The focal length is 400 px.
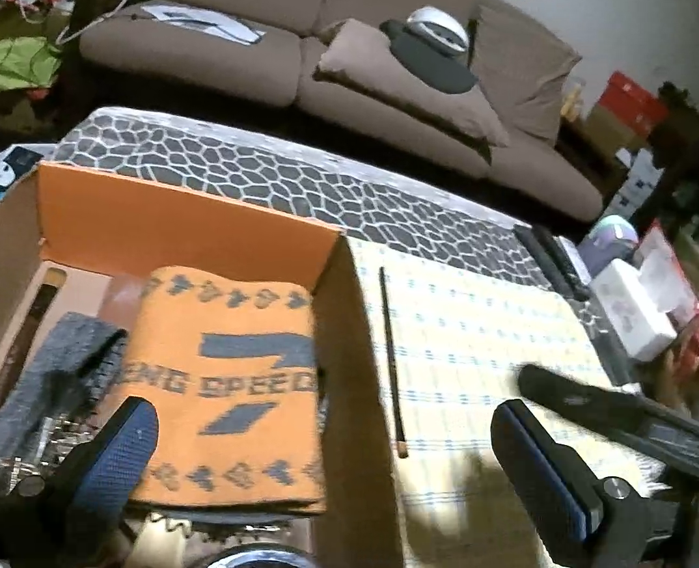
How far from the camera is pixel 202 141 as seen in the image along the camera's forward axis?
47.4 cm

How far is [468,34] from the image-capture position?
53.67 inches

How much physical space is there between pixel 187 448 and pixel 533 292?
52.5cm

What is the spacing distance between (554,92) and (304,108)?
123.1 cm

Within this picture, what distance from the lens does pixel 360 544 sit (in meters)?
0.172

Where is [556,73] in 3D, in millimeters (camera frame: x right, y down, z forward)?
(916, -914, 1415)

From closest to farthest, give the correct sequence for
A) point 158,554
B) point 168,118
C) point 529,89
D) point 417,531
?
1. point 158,554
2. point 417,531
3. point 168,118
4. point 529,89

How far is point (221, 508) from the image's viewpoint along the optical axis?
164 mm

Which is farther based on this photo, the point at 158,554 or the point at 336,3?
the point at 336,3

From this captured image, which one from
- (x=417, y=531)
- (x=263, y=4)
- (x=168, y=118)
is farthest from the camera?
(x=263, y=4)

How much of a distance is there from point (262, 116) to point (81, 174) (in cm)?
80.7

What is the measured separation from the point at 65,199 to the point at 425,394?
1.082 feet

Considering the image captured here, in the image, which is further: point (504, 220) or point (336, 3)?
point (336, 3)

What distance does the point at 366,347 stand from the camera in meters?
0.225

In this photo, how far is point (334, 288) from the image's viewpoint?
284mm

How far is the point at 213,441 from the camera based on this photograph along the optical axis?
16.3 centimetres

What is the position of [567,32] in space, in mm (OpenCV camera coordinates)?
(1144, -1286, 1547)

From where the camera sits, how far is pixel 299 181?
497 millimetres

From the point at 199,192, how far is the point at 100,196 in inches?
2.87

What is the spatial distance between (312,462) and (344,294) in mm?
126

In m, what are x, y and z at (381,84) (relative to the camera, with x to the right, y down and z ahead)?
(0.086, -0.496, 0.916)

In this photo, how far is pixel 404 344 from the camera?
37.1cm

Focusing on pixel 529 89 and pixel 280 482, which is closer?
pixel 280 482
